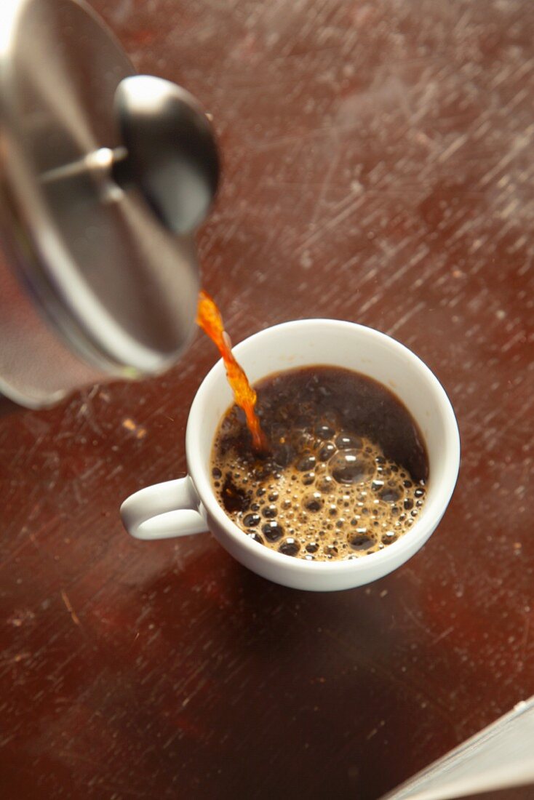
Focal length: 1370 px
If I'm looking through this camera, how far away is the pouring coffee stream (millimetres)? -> 455 millimetres
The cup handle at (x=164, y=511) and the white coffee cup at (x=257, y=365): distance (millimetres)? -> 61 millimetres
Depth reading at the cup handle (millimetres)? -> 450 millimetres
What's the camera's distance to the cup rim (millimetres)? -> 422 millimetres
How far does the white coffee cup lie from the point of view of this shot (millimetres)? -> 470 millimetres
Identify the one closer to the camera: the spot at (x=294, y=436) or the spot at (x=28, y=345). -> the spot at (x=28, y=345)
